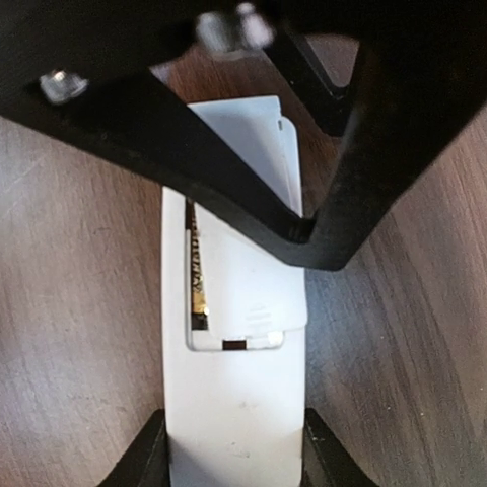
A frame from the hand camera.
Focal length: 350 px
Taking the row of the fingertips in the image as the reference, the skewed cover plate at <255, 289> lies above it.
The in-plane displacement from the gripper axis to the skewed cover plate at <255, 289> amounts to 0.2 inches right and 1.8 inches up.
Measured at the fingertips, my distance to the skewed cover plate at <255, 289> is 1.8 inches.
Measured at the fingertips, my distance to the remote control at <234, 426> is 0.7 inches.
